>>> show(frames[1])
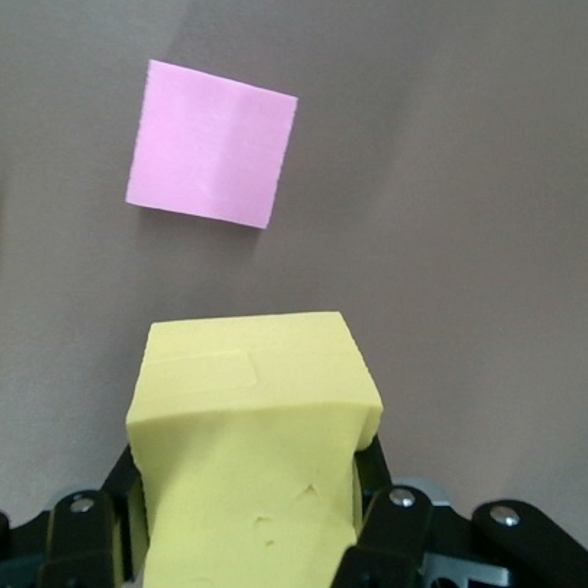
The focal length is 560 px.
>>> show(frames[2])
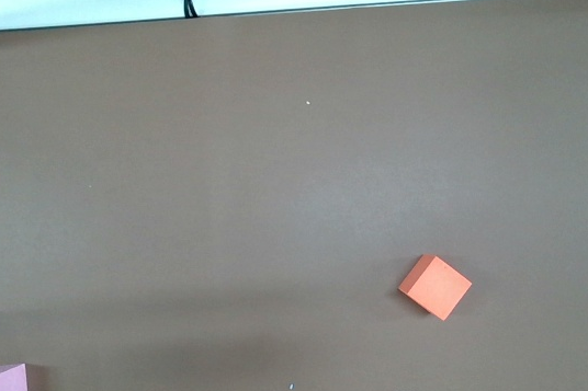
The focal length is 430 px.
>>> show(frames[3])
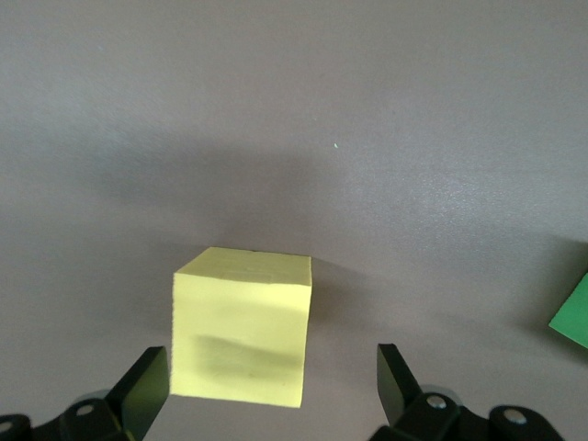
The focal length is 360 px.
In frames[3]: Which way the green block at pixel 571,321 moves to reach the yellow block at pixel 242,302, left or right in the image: left.
